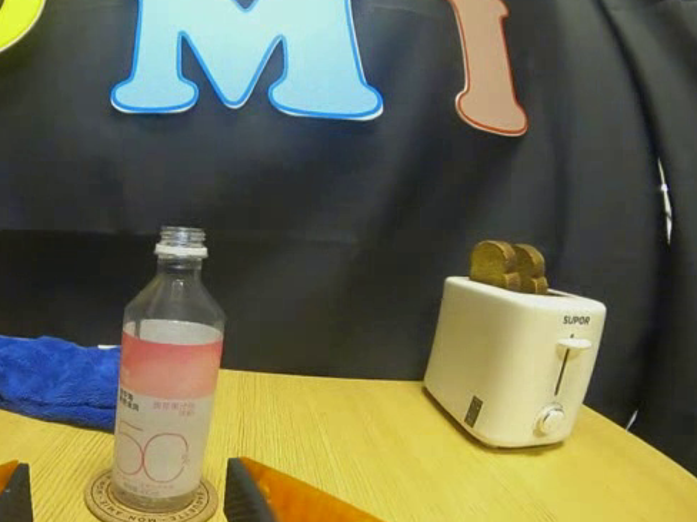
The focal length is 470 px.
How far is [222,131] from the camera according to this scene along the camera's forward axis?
539mm

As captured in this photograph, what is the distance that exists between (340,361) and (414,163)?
0.313 m

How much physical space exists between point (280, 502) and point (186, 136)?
0.522 metres

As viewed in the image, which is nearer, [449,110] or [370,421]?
[370,421]

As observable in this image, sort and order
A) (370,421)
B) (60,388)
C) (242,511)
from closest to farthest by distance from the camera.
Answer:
(242,511) → (60,388) → (370,421)

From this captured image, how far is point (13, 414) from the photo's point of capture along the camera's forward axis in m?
0.298

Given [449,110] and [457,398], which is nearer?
[457,398]

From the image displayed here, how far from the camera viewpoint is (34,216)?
0.490 meters

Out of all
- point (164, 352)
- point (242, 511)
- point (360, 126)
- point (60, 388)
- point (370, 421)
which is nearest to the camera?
point (242, 511)

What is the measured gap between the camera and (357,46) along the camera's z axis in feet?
1.877

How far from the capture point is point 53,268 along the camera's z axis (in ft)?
1.653

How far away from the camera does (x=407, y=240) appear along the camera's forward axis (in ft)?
2.001

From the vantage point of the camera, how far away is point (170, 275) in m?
0.237

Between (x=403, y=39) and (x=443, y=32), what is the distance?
78 millimetres

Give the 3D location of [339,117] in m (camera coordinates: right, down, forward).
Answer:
(0.002, -0.208, 0.573)

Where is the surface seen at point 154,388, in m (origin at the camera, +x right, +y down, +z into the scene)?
(-0.099, 0.079, 0.216)

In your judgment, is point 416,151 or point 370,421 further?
point 416,151

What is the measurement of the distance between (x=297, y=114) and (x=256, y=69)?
0.087m

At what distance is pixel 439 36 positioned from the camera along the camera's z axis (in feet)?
1.975

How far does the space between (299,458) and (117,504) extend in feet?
0.559

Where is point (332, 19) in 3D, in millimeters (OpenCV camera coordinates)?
(19, -375, 561)

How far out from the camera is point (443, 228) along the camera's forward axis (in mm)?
621

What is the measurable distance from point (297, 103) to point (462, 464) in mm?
498
